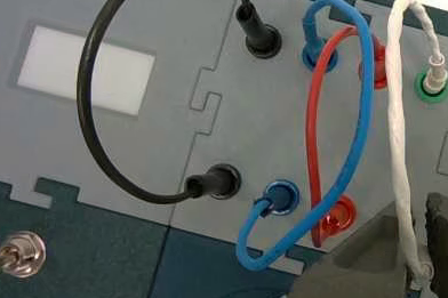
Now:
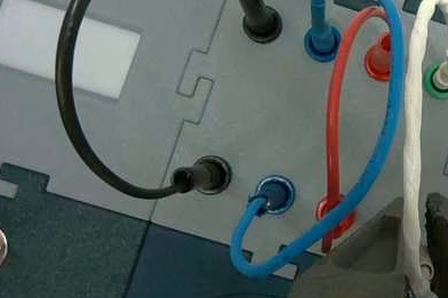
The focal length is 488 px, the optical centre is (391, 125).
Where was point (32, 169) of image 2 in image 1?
[65, 182]
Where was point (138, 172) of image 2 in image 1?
[157, 181]
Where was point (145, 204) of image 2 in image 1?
[164, 210]
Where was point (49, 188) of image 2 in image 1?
[80, 199]
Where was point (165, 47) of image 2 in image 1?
[176, 66]
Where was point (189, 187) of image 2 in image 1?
[200, 193]
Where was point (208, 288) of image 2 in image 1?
[224, 285]
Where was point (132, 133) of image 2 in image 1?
[150, 146]
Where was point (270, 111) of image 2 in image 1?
[273, 120]
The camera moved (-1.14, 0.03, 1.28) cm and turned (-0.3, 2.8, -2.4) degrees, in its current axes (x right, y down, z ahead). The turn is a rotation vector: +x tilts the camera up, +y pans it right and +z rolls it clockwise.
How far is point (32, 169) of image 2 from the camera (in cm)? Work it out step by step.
Match in image 1: (65, 182)
Lens distortion: too large to triangulate
Estimated depth ~ 16.6 cm
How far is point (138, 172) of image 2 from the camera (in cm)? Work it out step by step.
Match in image 1: (157, 181)
Lens distortion: small
With the camera's turn undone = (157, 181) rotated by (0.3, -2.8, 2.4) degrees = (125, 169)
Shift in x = 125 - 138 = -13 px
Pixels from centre = 125 - 391 = -266 px
Depth = (focal length * move right - pixels from centre * move ahead) / shift = (488 * (-1.14) - (-266) * 1.28) / (-13) = (-556.32 - (-340.48)) / (-13) = -215.84 / (-13) = 16.6 cm
